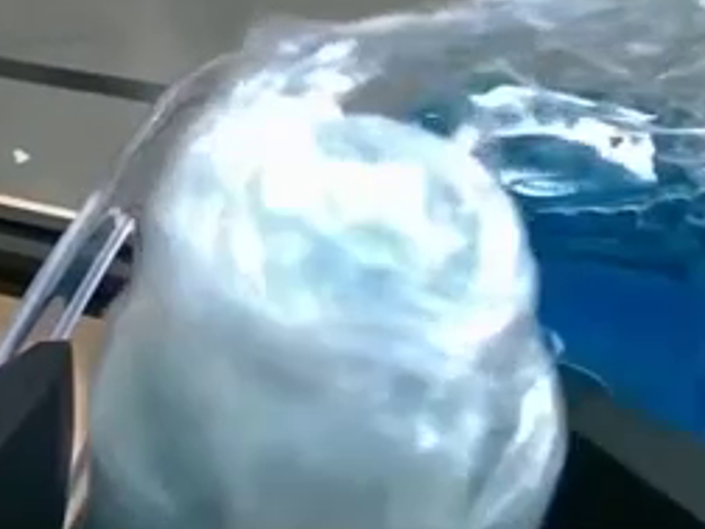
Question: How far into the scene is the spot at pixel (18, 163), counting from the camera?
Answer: 1.688 meters

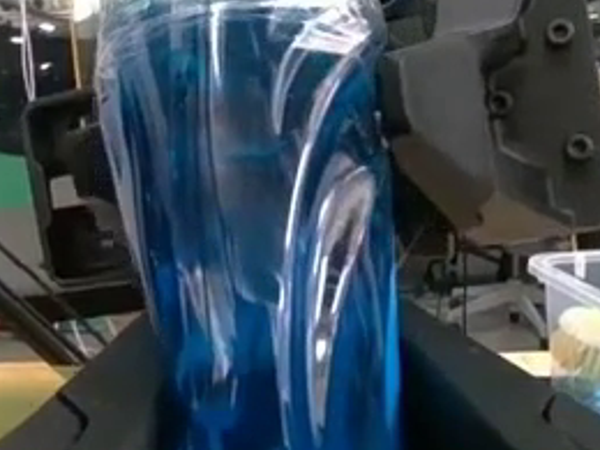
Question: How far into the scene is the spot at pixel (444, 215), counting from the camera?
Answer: 0.148 meters

